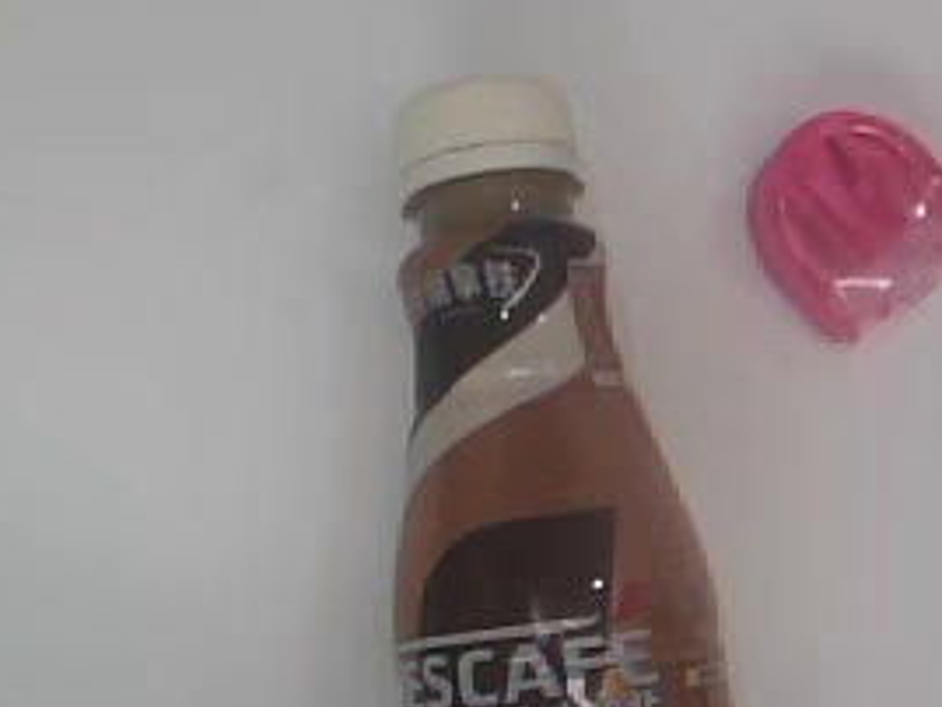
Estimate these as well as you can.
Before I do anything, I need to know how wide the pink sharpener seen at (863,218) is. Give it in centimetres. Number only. 4.0
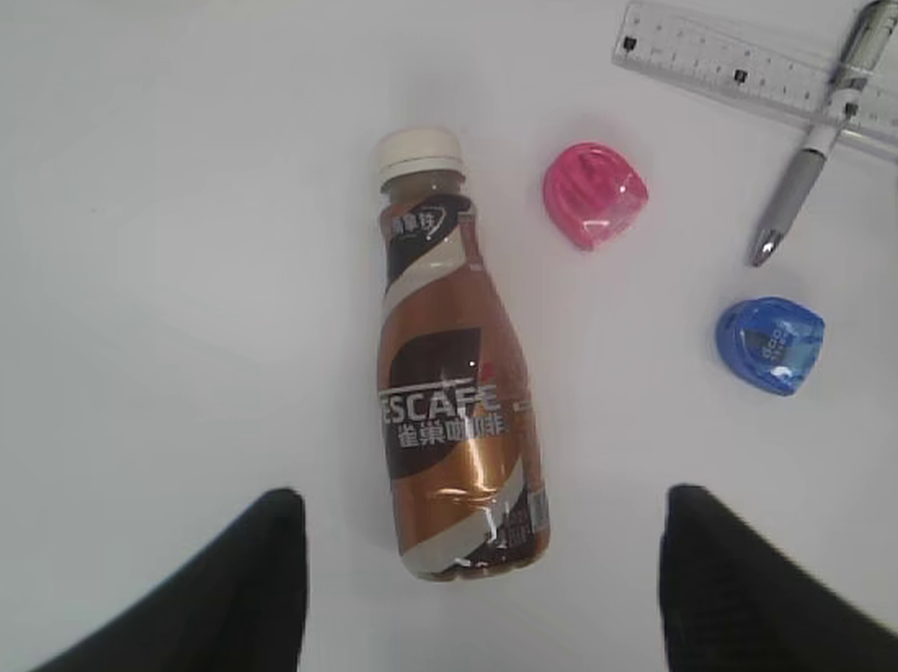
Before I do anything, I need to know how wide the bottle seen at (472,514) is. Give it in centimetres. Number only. 5.2
